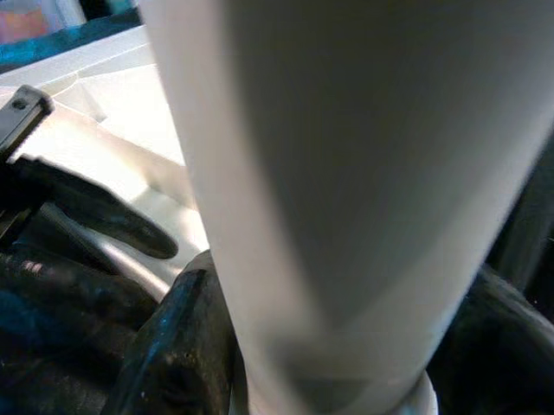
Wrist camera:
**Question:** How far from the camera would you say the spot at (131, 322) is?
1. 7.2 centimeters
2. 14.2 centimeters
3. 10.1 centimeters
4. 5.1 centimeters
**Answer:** 2

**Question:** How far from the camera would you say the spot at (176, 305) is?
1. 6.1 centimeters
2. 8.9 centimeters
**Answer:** 1

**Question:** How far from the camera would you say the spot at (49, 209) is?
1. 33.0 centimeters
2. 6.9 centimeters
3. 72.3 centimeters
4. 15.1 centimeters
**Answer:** 4

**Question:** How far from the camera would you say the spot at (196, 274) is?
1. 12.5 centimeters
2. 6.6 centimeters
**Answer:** 2

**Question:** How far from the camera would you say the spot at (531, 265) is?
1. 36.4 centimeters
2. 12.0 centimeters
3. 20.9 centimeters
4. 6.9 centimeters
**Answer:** 3

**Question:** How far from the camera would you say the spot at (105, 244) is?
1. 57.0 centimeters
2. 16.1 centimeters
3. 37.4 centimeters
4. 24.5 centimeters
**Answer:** 2

